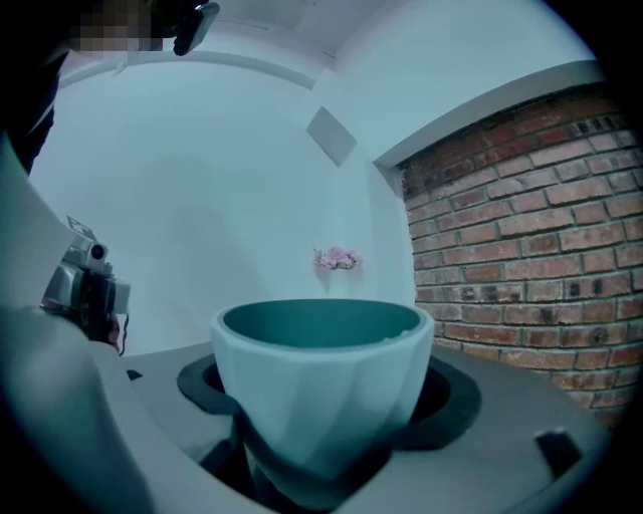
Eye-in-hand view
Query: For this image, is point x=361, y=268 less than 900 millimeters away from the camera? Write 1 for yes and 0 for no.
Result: 1
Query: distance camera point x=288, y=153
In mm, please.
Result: I'd estimate 505 millimeters.
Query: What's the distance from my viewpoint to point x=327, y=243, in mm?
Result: About 533 millimeters from the camera.
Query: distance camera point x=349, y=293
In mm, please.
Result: That's 442 millimeters.
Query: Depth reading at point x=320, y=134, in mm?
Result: 528 millimeters from the camera.
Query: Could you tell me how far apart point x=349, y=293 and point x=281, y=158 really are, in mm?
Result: I get 529 millimeters.
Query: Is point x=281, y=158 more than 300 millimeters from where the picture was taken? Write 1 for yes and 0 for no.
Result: 1
